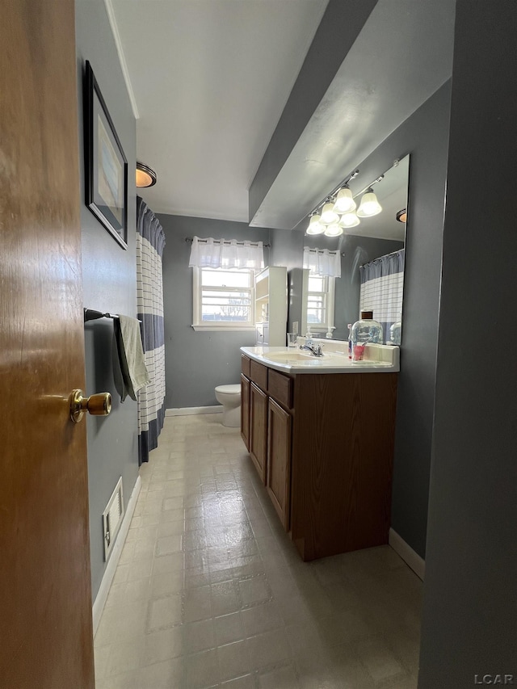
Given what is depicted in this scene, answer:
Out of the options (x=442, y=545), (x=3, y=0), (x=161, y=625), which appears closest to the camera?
(x=3, y=0)

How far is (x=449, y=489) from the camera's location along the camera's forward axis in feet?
1.73

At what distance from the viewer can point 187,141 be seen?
6.60 feet

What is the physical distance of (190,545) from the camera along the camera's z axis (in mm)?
1396

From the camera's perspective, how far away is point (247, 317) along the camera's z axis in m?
3.62

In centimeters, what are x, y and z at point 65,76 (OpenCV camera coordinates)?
(-39, -55, 56)

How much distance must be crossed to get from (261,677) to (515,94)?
1.55 meters

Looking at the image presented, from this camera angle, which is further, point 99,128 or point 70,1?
point 99,128

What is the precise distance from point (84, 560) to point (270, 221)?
2636mm

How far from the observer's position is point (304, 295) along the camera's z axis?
2.52 meters

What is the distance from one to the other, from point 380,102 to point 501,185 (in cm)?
112

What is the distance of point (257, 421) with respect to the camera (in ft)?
6.19

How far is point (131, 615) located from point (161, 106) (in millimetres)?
2580

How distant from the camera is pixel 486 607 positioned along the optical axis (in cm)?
45

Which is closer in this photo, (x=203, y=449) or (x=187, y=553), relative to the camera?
(x=187, y=553)

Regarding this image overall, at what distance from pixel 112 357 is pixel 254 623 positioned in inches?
46.6

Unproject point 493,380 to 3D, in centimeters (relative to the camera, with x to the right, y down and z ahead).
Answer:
(38, 6, 45)

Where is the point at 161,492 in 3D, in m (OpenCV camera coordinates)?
(-0.65, 0.99, 1.84)

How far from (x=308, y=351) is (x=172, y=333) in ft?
6.31

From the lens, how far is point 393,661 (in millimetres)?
914

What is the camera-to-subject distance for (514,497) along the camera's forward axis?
16.1 inches

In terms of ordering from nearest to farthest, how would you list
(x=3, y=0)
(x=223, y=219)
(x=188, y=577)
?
(x=3, y=0) < (x=188, y=577) < (x=223, y=219)

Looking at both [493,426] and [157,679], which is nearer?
[493,426]
